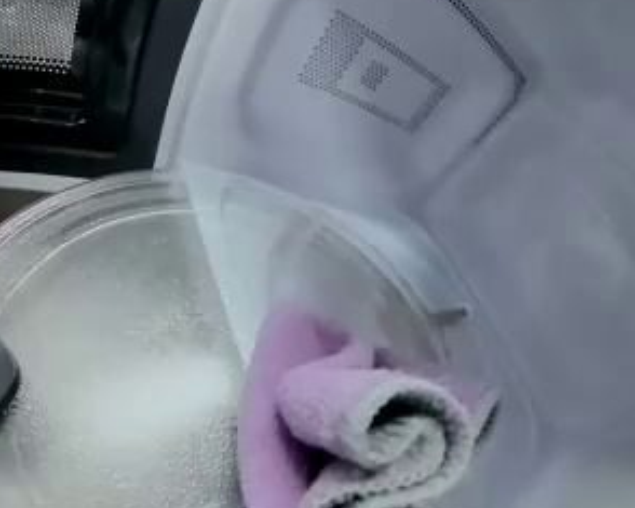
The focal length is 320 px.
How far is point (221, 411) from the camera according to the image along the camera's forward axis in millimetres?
120

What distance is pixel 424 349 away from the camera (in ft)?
0.681

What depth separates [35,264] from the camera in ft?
0.410

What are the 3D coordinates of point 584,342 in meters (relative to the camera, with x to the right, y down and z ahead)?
(0.229, 0.063, 0.226)

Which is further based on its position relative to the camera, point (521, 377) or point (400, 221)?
point (400, 221)

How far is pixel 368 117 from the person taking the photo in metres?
0.279

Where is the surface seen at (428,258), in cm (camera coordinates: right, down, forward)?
(10.5, 0.2, 30.6)

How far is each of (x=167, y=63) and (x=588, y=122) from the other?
0.301m

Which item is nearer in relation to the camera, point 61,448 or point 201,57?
point 61,448

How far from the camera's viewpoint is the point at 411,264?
0.907 ft

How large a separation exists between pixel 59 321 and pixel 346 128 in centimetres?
24.3

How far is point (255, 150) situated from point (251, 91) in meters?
0.040

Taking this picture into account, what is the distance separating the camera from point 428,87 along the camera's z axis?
0.277m

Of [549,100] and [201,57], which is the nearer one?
[201,57]

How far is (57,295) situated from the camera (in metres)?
0.122

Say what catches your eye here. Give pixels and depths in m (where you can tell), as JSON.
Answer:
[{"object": "folded purple cloth", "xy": [325, 489]}, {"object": "plate", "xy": [98, 381], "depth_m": 0.108}]

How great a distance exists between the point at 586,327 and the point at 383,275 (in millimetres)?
184

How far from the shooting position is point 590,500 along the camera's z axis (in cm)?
10.0
